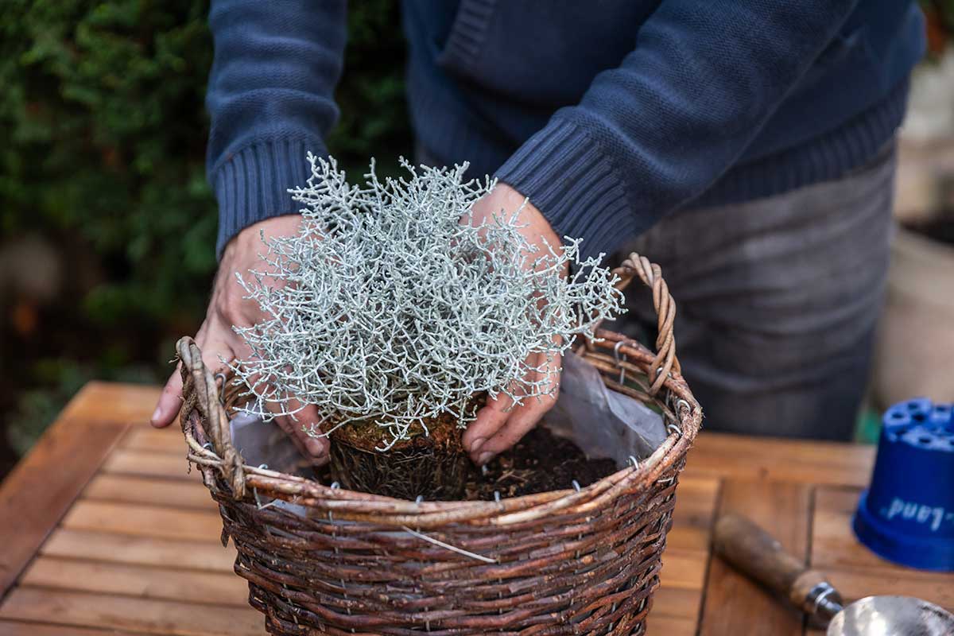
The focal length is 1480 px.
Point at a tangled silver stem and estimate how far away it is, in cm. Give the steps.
Position in the image: (410, 302)
Edge pixels: (235, 328), (614, 288)
Size in the image = √((614 − 235)² + (328 − 288)²) = 381 px
Real size ≈ 26.1 cm
Distance from the camera = focal length × real size / size in the image = 1480 × 26.1 / 381 = 101.4 cm
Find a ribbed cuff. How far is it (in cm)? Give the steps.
Position in the image: (573, 188)
Edge pixels: (528, 140), (625, 239)
Size in the image = √((625 − 528)² + (239 − 140)²) = 139 px
Real size ≈ 10.5 cm
Distance from the camera = focal length × real size / size in the image = 1480 × 10.5 / 139 = 111.8 cm
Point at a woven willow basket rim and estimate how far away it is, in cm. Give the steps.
Position in the image: (474, 513)
Edge pixels: (188, 459), (696, 402)
Size in the image = √((696 − 188)² + (459 − 402)²) = 511 px
Real size ≈ 33.5 cm
Distance from the camera = focal length × real size / size in the image = 1480 × 33.5 / 511 = 97.0 cm
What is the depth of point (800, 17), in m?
1.145
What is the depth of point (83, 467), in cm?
143.7
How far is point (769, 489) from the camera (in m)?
1.381
